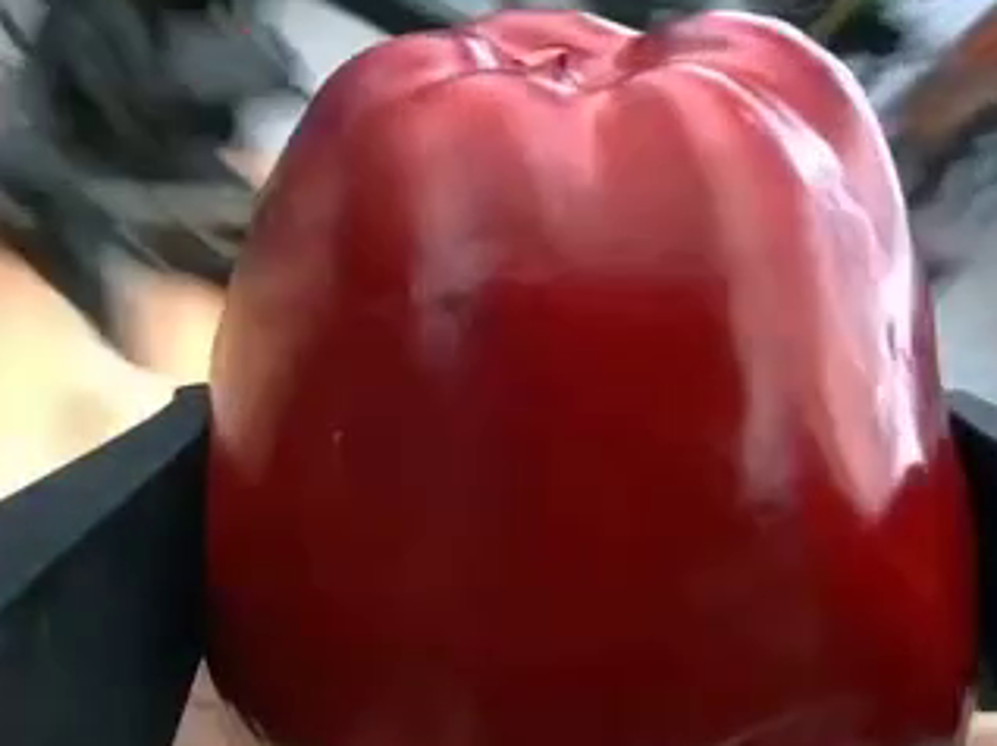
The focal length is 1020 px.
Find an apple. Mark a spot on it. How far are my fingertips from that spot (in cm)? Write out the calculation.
Where the fingertips would meet: at (593, 430), depth ≈ 10.9 cm
Apple: at (578, 421), depth ≈ 7.4 cm
Ahead = object depth - fingertip depth = 7.4 - 10.9 = -3.5 cm
Right of the fingertips ≈ -0.4 cm
Down from the fingertips ≈ -0.7 cm
Straight-line distance = √(ahead² + right² + down²) = √((-3.5)² + (-0.4)² + (-0.7)²) = 3.6 cm
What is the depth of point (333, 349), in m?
0.079
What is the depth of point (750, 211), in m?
0.077
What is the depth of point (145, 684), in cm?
8.1
